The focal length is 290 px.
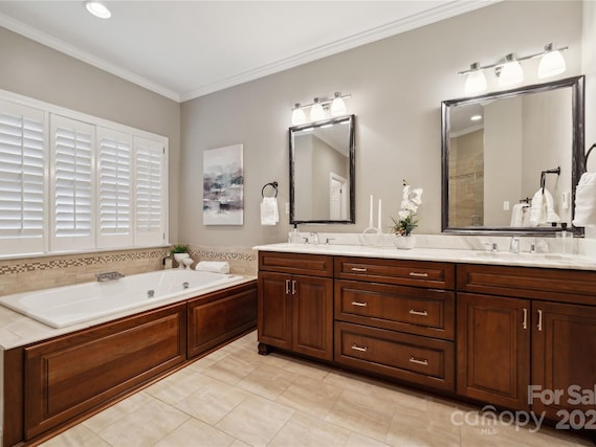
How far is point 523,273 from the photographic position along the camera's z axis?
61.2 inches

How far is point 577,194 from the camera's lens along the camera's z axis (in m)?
1.52

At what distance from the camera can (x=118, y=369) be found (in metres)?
1.89

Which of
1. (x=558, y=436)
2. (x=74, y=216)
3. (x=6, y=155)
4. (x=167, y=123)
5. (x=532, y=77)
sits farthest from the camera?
(x=167, y=123)

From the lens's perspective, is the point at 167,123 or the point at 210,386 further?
the point at 167,123

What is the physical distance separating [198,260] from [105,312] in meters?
1.87

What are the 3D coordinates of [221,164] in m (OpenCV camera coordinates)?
(-0.92, -0.71, 3.51)

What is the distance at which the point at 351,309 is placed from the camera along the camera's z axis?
6.79 ft

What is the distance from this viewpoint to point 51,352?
1582mm

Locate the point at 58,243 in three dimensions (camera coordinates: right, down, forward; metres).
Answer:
(-2.22, 0.18, 2.71)

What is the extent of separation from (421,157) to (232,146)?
6.95 ft

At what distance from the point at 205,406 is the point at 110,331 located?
76 centimetres

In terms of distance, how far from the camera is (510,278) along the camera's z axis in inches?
62.6

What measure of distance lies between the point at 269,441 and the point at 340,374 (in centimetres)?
80

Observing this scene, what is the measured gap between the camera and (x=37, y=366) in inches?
60.1

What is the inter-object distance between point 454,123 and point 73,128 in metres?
3.42

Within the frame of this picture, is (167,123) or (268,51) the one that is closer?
(268,51)

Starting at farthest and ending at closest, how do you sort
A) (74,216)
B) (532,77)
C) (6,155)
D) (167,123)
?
(167,123)
(74,216)
(6,155)
(532,77)

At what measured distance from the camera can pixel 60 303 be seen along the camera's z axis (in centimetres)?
252

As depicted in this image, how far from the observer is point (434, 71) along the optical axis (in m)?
2.33

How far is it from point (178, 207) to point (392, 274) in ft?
9.92

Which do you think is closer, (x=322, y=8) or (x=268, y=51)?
(x=322, y=8)

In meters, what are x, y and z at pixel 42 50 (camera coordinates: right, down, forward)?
(-2.30, -1.55, 2.63)
